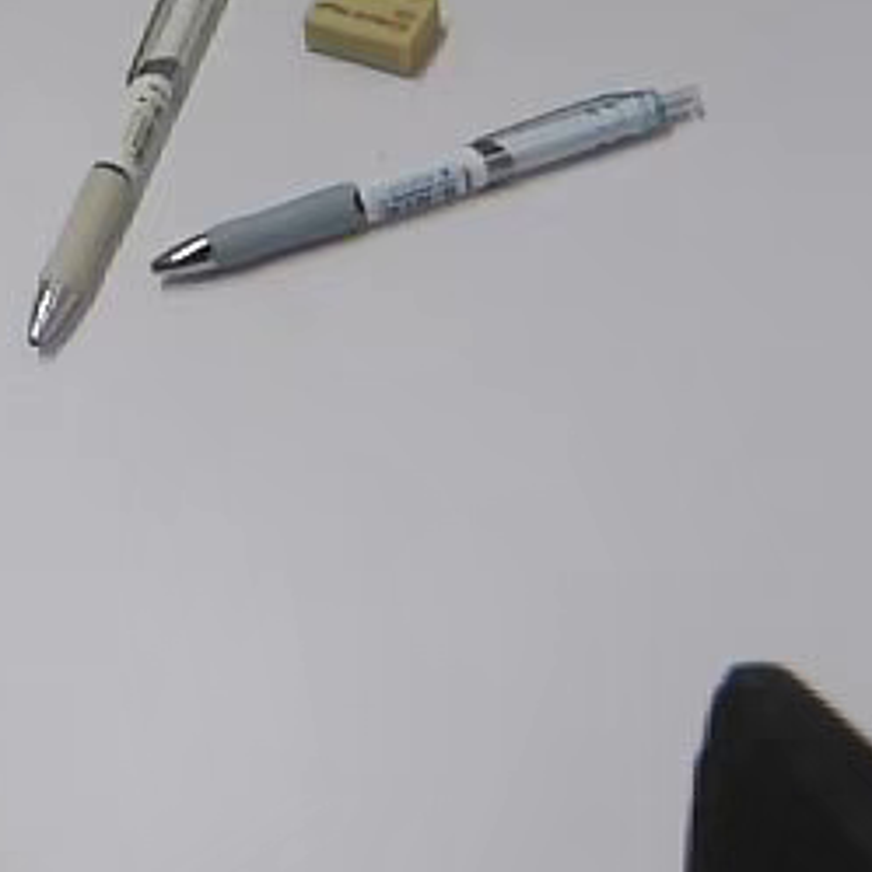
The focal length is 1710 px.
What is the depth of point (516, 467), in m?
0.38
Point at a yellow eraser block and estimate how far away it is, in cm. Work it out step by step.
Location: (369, 22)
Endpoints: (313, 5), (438, 40)
Apparent size = sqrt((438 - 313)^2 + (40 - 5)^2) = 130 px
Physical size: about 3.4 cm
Depth = focal length * physical size / apparent size = 1710 * 3.4 / 130 = 44.7 cm
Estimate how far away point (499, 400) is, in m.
0.39
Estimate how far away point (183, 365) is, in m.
0.41
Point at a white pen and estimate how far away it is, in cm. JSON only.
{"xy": [190, 5], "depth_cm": 46.4}
